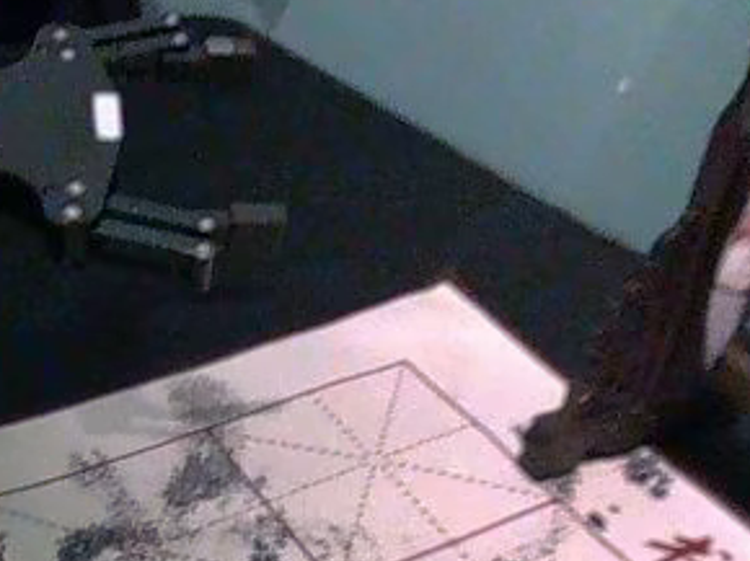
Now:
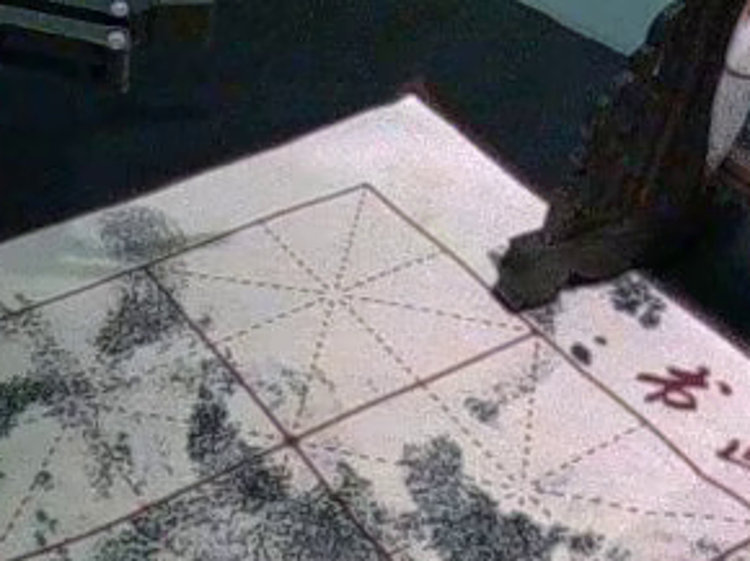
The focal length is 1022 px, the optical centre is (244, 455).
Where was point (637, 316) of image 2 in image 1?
[647, 488]
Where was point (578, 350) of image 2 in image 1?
[594, 517]
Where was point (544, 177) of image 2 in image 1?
[563, 359]
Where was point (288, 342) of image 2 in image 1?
[334, 501]
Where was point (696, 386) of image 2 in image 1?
[700, 553]
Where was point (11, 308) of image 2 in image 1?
[89, 463]
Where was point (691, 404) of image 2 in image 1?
out of view
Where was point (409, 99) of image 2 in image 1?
[442, 287]
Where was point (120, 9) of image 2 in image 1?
[206, 225]
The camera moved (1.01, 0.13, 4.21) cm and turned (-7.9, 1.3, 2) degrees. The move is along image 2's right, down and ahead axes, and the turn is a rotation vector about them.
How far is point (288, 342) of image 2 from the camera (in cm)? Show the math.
Same point in image 1: (334, 501)
Lens distortion: small
Corrected for the turn = (334, 501) rotated by (7.9, -1.3, -2) degrees = (310, 357)
Shift in x = 310 − 288 = 22 px
Pixels from centre = 310 − 244 = 66 px
Depth = (focal length × move right − pixels from centre × move ahead) ÷ shift = (1022 × 1.01 − 66 × 4.21) ÷ 22 = (1032.22 − 277.86) ÷ 22 = 754.36 ÷ 22 = 34.3 cm
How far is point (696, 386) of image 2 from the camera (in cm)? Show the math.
Same point in image 1: (700, 553)
Lens distortion: small
Corrected for the turn = (700, 553) rotated by (7.9, -1.3, -2) degrees = (672, 396)
Shift in x = 672 − 696 = -24 px
Pixels from centre = 672 − 244 = 428 px
Depth = (focal length × move right − pixels from centre × move ahead) ÷ shift = (1022 × 1.01 − 428 × 4.21) ÷ (-24) = (1032.22 − 1801.88) ÷ (-24) = -769.66 ÷ (-24) = 32.1 cm
